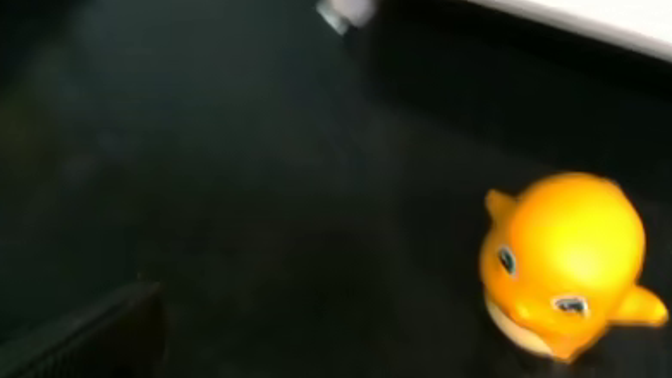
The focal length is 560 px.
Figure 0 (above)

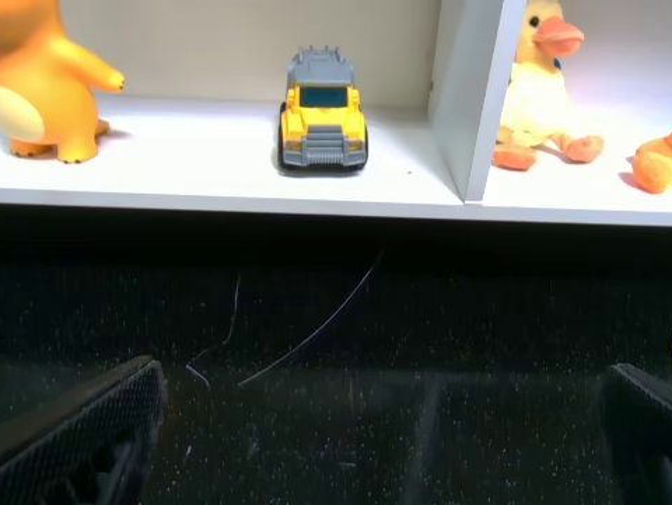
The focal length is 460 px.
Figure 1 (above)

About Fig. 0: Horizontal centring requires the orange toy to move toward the left.
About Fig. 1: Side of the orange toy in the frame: left.
